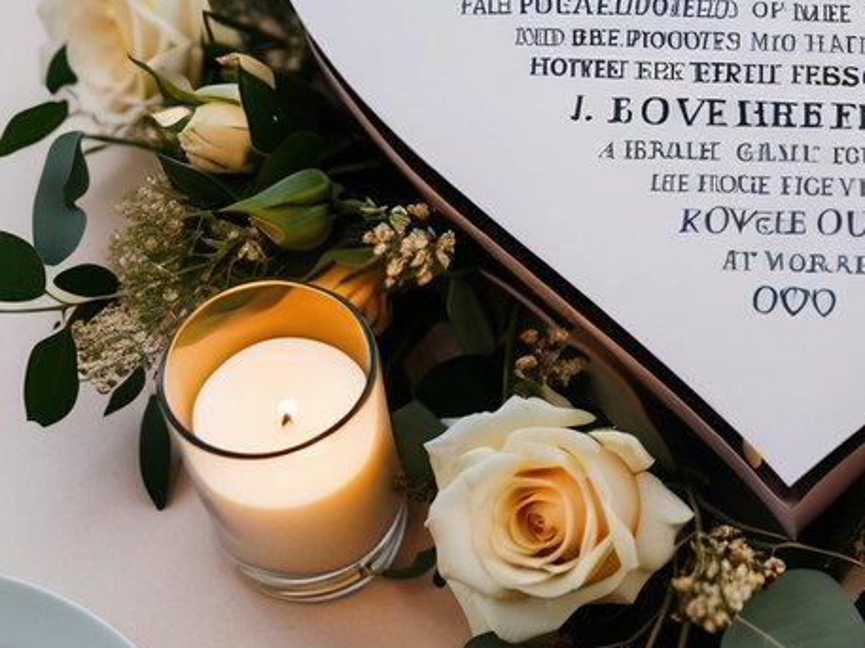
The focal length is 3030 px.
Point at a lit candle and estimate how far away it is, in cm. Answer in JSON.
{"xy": [286, 436], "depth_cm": 96.6}
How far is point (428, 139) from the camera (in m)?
0.996
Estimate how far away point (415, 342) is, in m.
1.023
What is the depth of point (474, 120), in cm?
99.8
